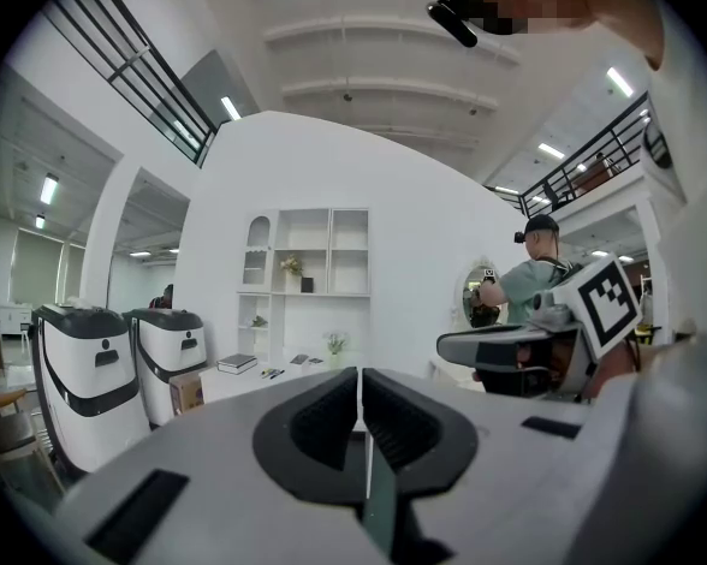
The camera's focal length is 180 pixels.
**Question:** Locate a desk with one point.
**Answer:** (277, 378)

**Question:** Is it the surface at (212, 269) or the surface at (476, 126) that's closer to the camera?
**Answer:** the surface at (212, 269)

